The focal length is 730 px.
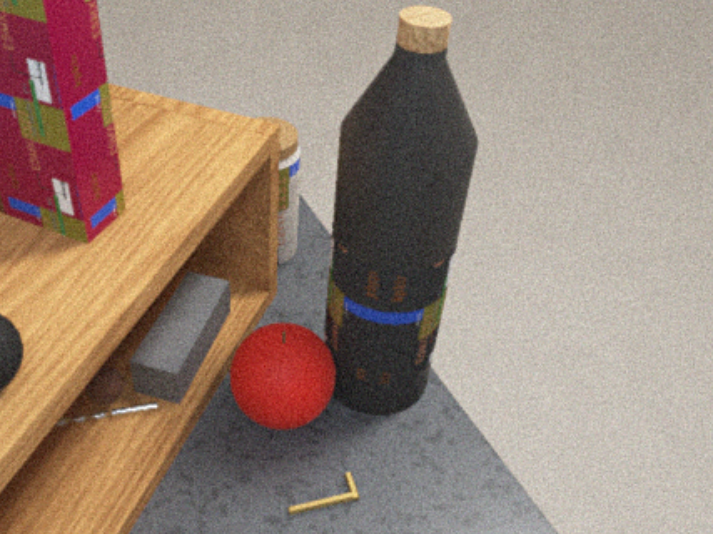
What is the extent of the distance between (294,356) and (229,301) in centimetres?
11.6

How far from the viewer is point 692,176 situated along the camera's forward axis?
246.6 cm

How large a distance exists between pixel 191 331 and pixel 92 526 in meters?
0.15

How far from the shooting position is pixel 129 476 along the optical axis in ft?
1.67

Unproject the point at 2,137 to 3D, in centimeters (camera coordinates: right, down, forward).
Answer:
(-20.4, -7.4, 40.6)

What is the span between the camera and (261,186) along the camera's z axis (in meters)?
0.58

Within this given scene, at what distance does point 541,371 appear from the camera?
1781 mm

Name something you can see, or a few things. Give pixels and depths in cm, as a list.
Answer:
- block [181, 337]: 55.9 cm
- box [22, 77]: 37.0 cm
- hex key [329, 501]: 52.5 cm

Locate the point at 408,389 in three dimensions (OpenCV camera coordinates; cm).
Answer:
(3.9, 9.3, 57.7)

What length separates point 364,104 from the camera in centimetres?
44.1

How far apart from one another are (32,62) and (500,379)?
1520mm

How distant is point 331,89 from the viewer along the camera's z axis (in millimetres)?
2726

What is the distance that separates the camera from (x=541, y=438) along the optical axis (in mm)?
1641

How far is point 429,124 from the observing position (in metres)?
0.43
